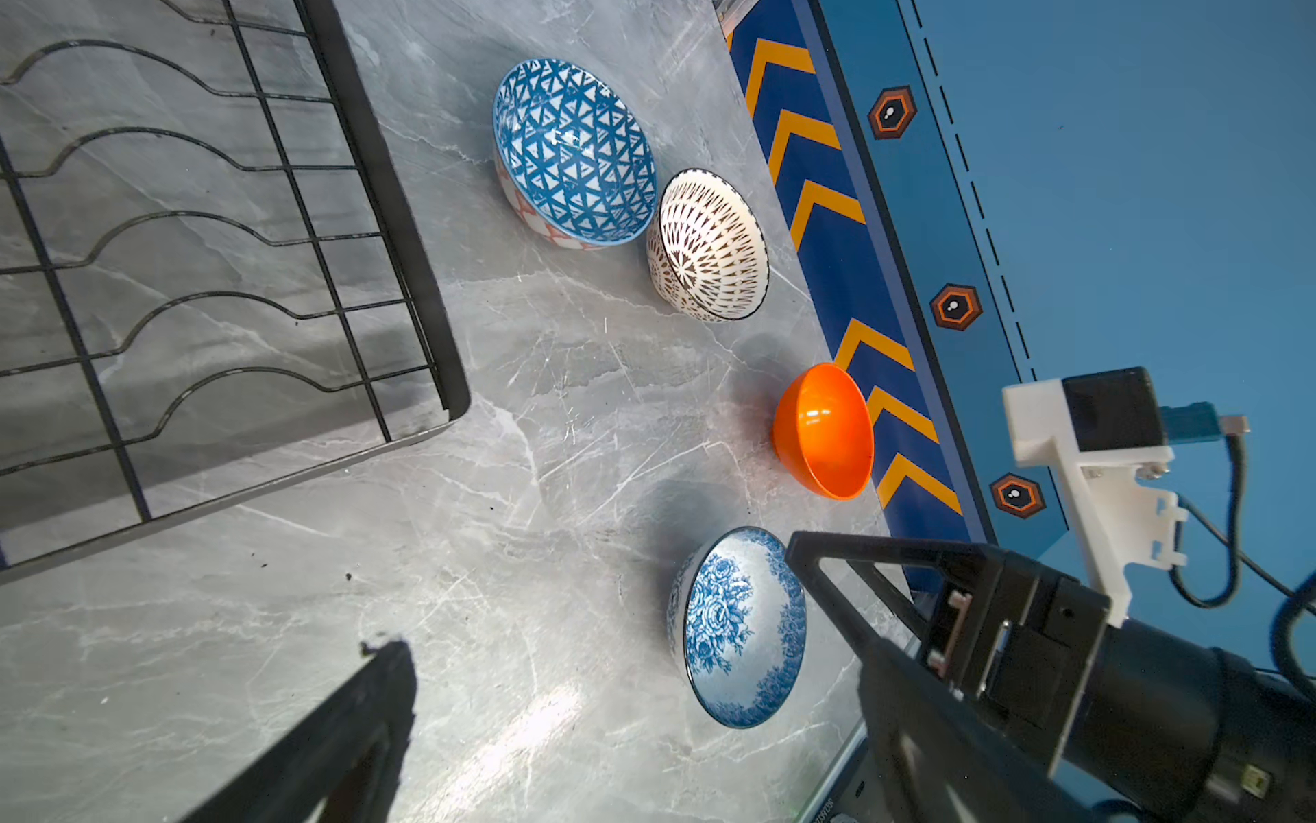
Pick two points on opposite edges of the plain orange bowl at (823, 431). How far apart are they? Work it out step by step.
Real span: about 11.9 cm
Edges: (792, 383), (863, 491)
Span in pixels = sqrt((863 - 792)^2 + (491 - 383)^2) = 129 px
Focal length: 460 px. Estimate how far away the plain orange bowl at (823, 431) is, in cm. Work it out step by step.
Depth = focal length * real span / span in pixels = 460 * 11.9 / 129 = 42.4 cm
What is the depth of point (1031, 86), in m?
0.394
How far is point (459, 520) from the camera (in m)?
0.272
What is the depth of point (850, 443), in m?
0.441
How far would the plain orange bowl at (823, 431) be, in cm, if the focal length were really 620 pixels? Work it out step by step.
Depth = focal length * real span / span in pixels = 620 * 11.9 / 129 = 57.2 cm
